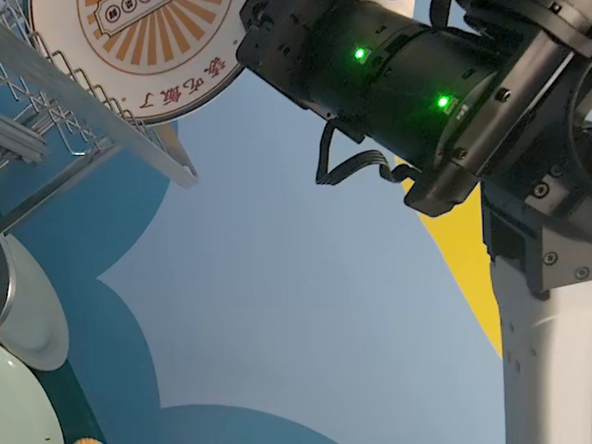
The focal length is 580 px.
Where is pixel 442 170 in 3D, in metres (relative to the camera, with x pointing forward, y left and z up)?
(0.309, -0.061, 0.020)

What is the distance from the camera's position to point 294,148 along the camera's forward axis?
0.853 m

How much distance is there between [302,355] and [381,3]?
531mm

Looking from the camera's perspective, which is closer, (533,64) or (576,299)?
(533,64)

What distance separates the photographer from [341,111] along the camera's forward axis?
0.352 m

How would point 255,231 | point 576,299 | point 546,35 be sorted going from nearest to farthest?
point 546,35
point 576,299
point 255,231

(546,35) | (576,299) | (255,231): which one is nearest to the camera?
(546,35)

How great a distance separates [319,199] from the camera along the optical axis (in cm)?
84.2

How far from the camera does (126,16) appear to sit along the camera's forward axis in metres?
0.444

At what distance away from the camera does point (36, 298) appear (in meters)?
0.752

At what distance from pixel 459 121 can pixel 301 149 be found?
0.556 meters

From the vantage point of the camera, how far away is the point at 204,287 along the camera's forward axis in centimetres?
83.9

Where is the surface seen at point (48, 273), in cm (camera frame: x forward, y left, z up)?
(86.0, 38.8, -7.5)

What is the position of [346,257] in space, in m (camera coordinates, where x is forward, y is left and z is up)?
(0.830, -0.056, -0.048)

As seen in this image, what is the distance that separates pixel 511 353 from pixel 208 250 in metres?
0.534

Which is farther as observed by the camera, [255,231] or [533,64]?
[255,231]

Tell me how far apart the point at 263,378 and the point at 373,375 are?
13.8 centimetres

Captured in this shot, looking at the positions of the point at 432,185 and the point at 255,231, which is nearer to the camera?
the point at 432,185

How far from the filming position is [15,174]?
885 millimetres

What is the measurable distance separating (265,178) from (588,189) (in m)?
0.568

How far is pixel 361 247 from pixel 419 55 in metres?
0.521

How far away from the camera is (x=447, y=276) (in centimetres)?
81.7

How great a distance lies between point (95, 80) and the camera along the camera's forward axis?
0.432 m
